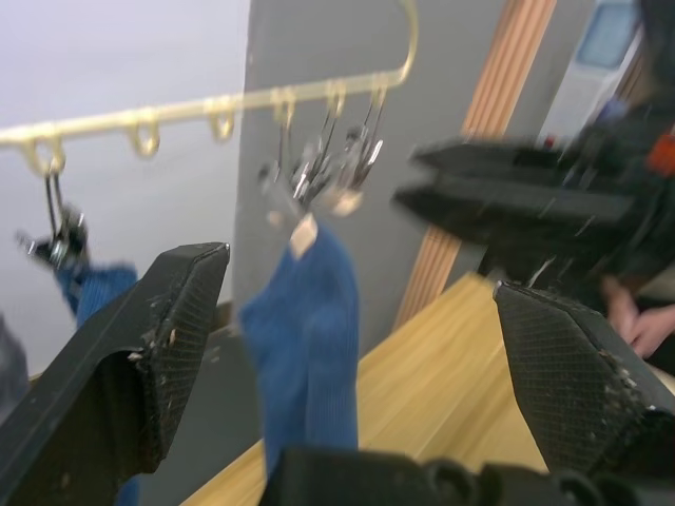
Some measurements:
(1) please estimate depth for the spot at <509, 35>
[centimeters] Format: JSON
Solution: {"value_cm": 43.8}
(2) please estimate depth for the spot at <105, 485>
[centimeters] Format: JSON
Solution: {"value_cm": 6.3}
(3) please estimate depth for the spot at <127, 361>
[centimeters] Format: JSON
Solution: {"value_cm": 6.1}
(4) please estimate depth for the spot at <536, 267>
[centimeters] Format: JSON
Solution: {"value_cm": 14.2}
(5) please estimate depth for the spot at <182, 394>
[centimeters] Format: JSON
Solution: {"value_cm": 7.6}
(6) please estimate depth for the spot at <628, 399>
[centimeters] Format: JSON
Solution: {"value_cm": 6.2}
